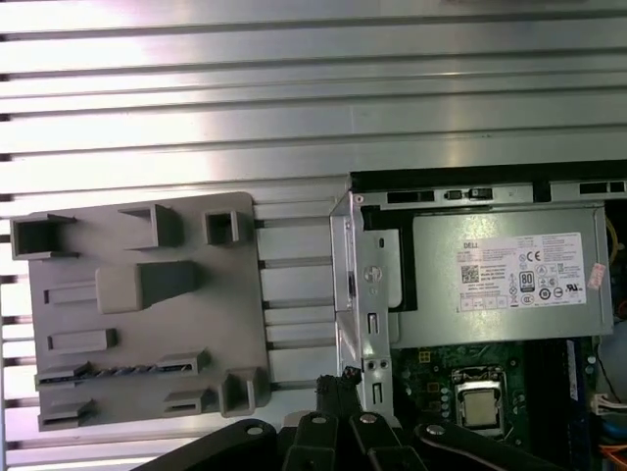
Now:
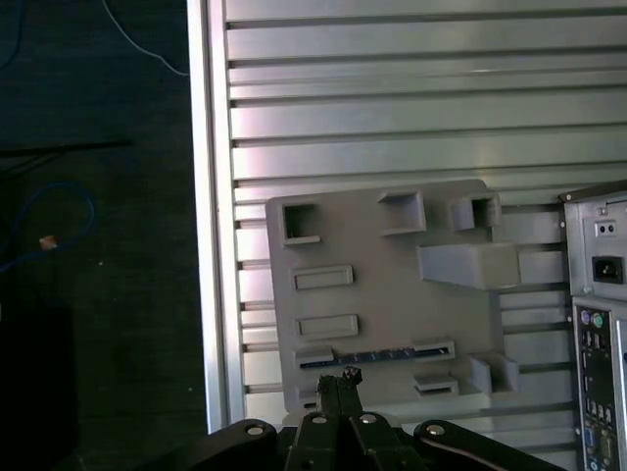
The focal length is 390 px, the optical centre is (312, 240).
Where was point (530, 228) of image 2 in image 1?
[299, 242]
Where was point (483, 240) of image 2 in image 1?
[245, 255]
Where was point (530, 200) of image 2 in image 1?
[299, 213]
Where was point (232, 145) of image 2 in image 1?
[2, 159]
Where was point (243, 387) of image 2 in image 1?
[4, 401]
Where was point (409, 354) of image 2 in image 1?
[153, 370]
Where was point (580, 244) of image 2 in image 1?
[344, 259]
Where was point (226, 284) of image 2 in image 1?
out of view
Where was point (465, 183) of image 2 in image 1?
[225, 197]
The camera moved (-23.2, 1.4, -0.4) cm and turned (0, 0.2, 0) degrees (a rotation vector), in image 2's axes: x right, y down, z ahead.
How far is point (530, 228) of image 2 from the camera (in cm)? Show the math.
Match in image 1: (299, 242)
Lens distortion: small
Corrected for the turn = (299, 242) rotated by (0, -0.2, 0) degrees = (298, 242)
Parallax in x = 298 - 530 = -232 px
Pixels from centre = 298 - 312 = -14 px
Depth = (focal length × move right - pixels from centre × move ahead) / parallax = (390 × (-23.2) - (-14) × (-0.4)) / (-232) = (-9048 - 5.6) / (-232) = -9053.6 / (-232) = 39.0 cm
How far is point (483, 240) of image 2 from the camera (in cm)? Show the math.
Match in image 1: (245, 255)
Lens distortion: small
Corrected for the turn = (245, 255) rotated by (0, -0.2, 0) degrees = (244, 255)
Parallax in x = 244 - 483 = -239 px
Pixels from centre = 244 - 312 = -68 px
Depth = (focal length × move right - pixels from centre × move ahead) / parallax = (390 × (-23.2) - (-68) × (-0.4)) / (-239) = (-9048 - 27.2) / (-239) = -9075.2 / (-239) = 38.0 cm
